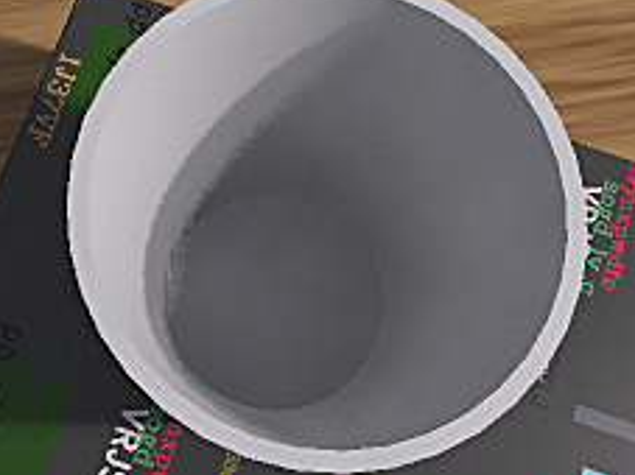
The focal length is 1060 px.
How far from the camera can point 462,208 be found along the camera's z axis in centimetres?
19.7

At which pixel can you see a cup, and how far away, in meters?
(325,219), 0.244 meters

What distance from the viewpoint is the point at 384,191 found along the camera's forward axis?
22.2 cm

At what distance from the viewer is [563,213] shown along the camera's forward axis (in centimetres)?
16.5

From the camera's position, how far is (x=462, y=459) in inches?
9.44

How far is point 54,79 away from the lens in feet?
0.809

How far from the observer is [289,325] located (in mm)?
237
